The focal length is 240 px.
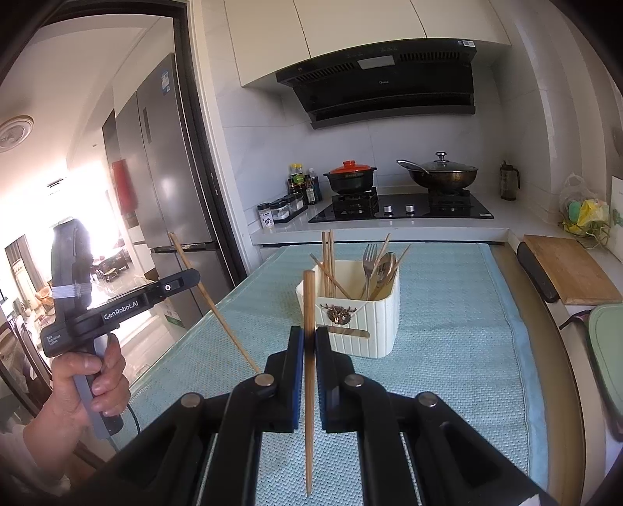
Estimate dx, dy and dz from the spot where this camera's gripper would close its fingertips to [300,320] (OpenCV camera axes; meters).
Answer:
(-0.016, 0.077, 0.395)

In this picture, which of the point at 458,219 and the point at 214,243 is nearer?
the point at 458,219

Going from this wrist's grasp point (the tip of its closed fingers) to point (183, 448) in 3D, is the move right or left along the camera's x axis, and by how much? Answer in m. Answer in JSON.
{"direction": "left", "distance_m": 0.033}

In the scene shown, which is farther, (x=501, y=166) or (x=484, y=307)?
(x=501, y=166)

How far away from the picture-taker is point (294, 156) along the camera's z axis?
1356 mm

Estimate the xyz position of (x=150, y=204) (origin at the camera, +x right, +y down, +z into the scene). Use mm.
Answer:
(-967, -400, 1209)

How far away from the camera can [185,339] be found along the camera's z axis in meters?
0.536

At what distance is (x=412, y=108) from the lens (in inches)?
34.84

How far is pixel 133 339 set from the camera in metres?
2.088

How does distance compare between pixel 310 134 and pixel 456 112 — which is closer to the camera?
pixel 456 112

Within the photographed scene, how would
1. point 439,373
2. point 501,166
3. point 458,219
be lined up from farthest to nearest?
point 501,166, point 458,219, point 439,373

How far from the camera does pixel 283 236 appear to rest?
967 mm

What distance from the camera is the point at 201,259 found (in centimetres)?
118.6

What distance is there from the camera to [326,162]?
130.0 cm

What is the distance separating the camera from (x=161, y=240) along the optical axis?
52.19 inches

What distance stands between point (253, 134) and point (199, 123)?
303mm

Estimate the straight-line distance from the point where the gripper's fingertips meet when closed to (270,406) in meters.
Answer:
0.063

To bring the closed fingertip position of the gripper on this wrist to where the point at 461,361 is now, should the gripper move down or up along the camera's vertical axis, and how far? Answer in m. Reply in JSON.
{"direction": "down", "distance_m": 0.119}

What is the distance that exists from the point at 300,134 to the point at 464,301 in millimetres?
1272

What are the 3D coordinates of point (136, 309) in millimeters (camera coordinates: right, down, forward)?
(-133, 31, 149)

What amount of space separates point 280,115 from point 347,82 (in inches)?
19.19

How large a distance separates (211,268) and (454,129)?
4.838 ft

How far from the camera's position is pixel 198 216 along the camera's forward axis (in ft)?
3.421

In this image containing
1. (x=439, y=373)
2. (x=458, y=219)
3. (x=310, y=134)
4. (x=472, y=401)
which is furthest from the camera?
(x=310, y=134)

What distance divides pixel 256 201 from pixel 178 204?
426 mm

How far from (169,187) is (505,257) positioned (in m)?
1.473

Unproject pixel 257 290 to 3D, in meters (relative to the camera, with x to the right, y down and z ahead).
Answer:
(-0.148, 0.061, 0.695)
